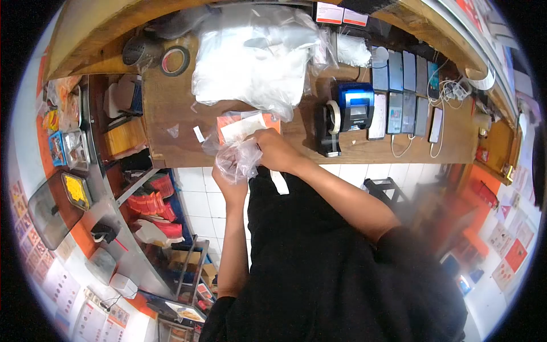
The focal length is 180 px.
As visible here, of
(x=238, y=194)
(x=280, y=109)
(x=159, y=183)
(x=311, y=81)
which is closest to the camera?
(x=238, y=194)

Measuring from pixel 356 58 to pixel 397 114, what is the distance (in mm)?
291

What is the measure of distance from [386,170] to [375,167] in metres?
0.182

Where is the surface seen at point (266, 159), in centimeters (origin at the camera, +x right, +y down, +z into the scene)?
(-2.2, -1.3, 35.1)

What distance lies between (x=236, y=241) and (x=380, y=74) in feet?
2.211

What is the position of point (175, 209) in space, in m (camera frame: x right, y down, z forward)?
(-0.952, 0.398, 1.395)

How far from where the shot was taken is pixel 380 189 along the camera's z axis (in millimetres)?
1544

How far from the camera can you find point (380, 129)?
0.548 m

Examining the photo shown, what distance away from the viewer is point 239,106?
512mm

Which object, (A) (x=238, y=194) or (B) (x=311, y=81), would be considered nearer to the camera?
(A) (x=238, y=194)

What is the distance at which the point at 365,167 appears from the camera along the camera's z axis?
1541 mm

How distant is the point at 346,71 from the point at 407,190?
2.016 meters

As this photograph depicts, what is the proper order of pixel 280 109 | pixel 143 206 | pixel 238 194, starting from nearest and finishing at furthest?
pixel 238 194 → pixel 280 109 → pixel 143 206

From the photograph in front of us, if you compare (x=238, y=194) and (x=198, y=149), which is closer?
(x=238, y=194)

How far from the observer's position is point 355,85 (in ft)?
1.410

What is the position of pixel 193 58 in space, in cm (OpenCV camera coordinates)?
(-26.3, -33.5, 42.4)

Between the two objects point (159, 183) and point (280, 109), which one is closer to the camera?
point (280, 109)

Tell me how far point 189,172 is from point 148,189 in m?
0.628

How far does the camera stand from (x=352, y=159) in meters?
0.605

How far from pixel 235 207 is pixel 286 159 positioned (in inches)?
6.50

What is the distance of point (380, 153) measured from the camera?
1.963 feet

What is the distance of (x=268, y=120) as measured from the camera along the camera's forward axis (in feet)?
1.470

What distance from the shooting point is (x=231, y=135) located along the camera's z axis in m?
0.418
